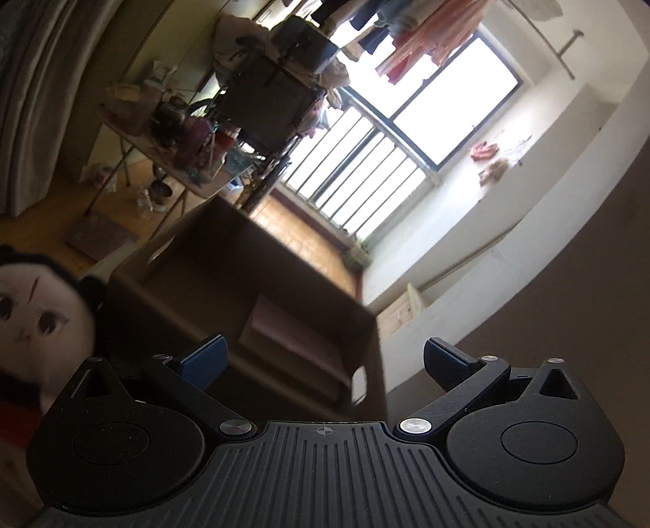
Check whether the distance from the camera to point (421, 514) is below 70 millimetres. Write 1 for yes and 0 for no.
1

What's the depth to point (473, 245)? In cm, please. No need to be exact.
It's about 164 centimetres away.

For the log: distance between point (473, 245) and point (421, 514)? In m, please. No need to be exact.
About 1.82 metres apart.

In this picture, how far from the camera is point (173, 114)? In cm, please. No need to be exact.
That's 81 centimetres.

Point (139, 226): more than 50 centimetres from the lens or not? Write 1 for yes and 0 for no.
1

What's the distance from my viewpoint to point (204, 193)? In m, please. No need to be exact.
0.80 metres.

